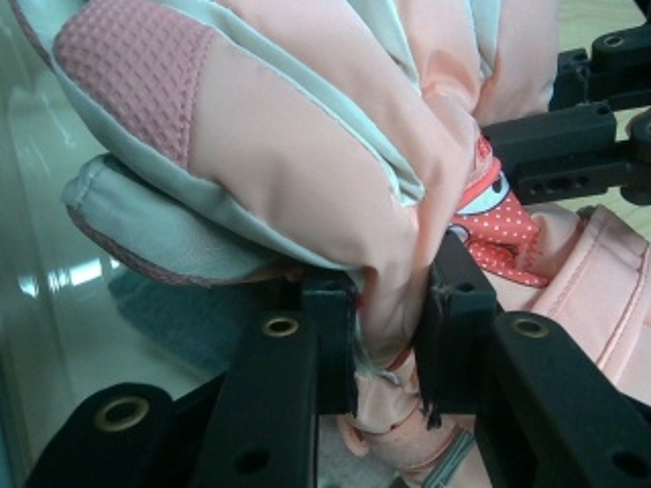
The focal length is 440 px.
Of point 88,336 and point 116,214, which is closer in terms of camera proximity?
point 116,214

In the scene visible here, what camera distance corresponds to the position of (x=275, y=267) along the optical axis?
3.44 inches

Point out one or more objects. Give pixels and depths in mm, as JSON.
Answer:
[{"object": "glove", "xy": [314, 153], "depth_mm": 73}]

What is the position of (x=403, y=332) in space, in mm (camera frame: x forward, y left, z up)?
(91, -16, -18)

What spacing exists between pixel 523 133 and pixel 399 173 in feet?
0.111

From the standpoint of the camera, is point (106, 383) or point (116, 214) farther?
point (106, 383)

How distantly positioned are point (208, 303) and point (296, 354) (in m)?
0.123

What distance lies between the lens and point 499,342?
0.219 feet

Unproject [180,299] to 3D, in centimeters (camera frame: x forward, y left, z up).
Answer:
(18.1, 5.9, -2.3)

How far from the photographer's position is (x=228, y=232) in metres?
0.082

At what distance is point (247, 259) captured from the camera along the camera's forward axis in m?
0.085

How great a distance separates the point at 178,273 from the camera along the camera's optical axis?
8.1 centimetres

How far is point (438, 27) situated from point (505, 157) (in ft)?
0.102

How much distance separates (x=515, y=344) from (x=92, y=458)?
0.058 metres

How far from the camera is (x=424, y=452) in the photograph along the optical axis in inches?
3.89

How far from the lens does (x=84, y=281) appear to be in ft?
0.598

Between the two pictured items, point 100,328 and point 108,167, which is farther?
point 100,328

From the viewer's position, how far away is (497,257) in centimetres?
9.8
